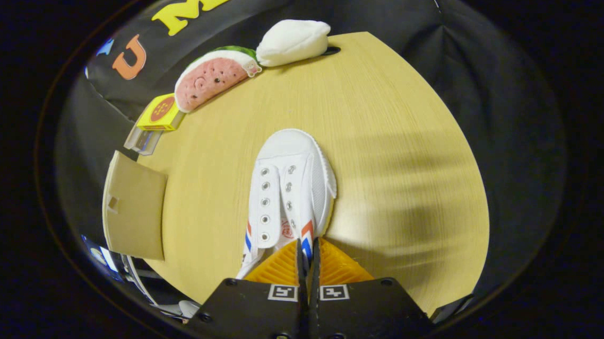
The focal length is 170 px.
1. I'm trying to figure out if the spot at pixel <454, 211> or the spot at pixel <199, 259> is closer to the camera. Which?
spot at pixel <454, 211>
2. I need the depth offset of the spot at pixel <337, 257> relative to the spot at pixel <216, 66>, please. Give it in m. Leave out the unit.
-0.190
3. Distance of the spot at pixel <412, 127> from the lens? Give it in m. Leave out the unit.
0.174
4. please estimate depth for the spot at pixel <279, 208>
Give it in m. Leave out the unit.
0.150
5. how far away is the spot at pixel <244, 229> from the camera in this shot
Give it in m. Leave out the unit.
0.193
